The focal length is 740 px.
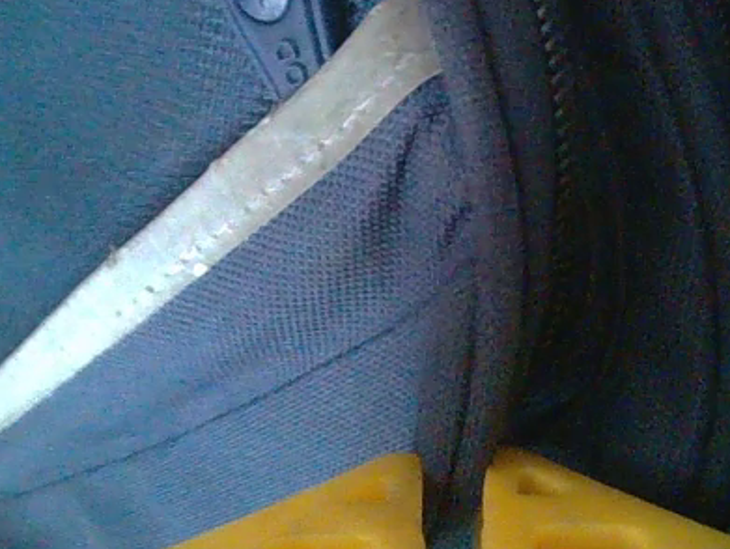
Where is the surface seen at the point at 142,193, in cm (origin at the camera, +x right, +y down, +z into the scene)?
(-3.9, -1.5, 13.4)

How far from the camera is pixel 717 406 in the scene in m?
0.080

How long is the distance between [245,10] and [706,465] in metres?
0.081

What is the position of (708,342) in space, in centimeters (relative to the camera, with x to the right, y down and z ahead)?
(3.8, 0.8, 7.9)

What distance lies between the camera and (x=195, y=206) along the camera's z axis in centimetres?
12.2

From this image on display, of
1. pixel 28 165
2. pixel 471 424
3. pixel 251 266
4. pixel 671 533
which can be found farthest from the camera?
pixel 28 165

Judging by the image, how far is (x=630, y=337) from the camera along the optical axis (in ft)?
0.284

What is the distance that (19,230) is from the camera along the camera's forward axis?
17.1 centimetres

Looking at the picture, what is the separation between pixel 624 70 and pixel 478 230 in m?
0.024

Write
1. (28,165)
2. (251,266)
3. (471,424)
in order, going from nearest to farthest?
(471,424) → (251,266) → (28,165)

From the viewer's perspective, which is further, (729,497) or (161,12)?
(161,12)

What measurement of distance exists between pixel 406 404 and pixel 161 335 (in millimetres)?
55

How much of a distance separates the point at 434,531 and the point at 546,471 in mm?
19

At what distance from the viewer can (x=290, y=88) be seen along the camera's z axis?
101 millimetres

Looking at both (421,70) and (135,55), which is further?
(135,55)

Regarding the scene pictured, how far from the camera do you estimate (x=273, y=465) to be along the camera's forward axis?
130mm

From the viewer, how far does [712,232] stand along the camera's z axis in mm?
76

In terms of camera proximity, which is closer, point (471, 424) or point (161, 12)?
point (471, 424)

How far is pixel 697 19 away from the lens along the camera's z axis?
0.072 m

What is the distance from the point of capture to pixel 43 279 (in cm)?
16.9

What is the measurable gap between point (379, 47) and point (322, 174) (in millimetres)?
20

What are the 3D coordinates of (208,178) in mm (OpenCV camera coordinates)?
(-24, -15, 118)

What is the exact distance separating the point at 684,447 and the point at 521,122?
0.137ft
